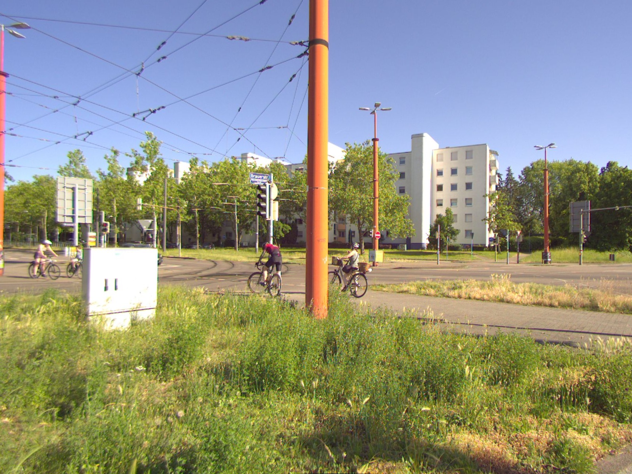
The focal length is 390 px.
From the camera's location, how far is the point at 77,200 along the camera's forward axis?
30888 millimetres

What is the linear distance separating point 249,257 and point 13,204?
192ft

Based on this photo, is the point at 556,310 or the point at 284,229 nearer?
the point at 556,310

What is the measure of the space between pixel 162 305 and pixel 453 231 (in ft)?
182

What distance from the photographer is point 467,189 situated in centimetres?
6924

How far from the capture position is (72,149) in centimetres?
5791

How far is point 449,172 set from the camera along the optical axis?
7107cm

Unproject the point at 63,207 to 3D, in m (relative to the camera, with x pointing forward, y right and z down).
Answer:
(30.27, -18.84, -2.12)

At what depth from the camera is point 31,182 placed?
64.3m

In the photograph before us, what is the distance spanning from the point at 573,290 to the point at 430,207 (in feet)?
213

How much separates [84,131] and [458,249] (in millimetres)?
54054

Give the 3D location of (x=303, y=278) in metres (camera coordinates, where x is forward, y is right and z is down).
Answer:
(7.57, -0.22, 0.78)

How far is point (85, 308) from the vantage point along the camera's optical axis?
6688 mm

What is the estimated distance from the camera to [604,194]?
56.6 meters

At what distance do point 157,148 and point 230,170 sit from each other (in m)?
11.3

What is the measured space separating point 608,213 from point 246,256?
171 feet

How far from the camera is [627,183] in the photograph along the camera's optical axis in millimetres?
54767

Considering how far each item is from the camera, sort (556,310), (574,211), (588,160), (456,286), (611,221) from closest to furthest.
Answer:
(556,310) → (456,286) → (574,211) → (611,221) → (588,160)

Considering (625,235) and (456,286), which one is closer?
(456,286)

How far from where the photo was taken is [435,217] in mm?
59470

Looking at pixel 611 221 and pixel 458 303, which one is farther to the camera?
pixel 611 221

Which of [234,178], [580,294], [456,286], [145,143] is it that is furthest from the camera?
[234,178]

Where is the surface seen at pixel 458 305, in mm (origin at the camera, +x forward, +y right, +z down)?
(9444, 3543, 1621)
